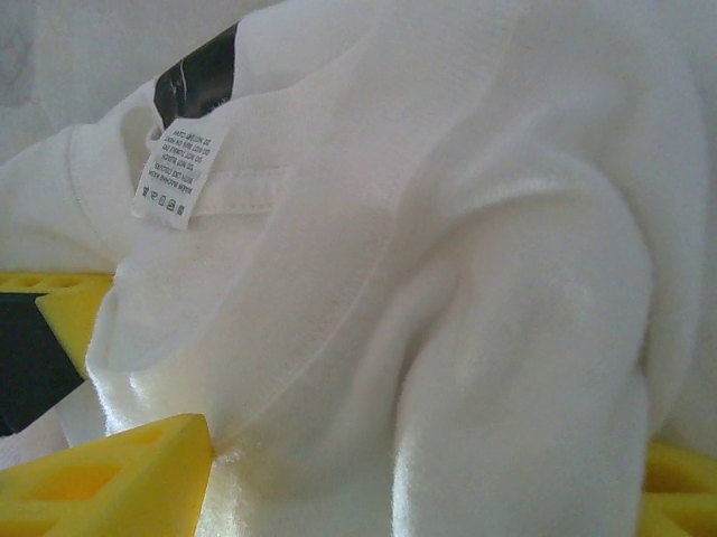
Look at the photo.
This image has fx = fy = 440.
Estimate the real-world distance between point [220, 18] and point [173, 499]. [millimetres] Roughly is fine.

155mm

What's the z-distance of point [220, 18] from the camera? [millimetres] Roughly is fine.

158mm

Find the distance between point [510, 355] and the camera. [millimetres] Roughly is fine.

66mm

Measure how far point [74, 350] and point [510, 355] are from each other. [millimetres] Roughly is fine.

157mm

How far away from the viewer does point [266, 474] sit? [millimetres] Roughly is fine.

95mm

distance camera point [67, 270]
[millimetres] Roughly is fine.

179mm

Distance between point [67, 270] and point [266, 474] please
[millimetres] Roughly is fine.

136mm

